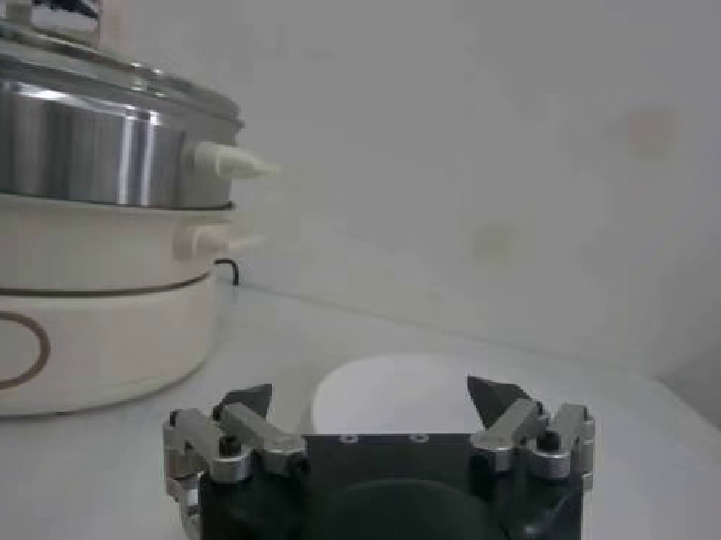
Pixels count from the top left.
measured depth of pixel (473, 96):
652 mm.
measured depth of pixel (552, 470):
146 mm.
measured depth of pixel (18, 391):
299 mm.
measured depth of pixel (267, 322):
597 mm.
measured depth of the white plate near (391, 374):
453 mm.
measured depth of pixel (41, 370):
303 mm.
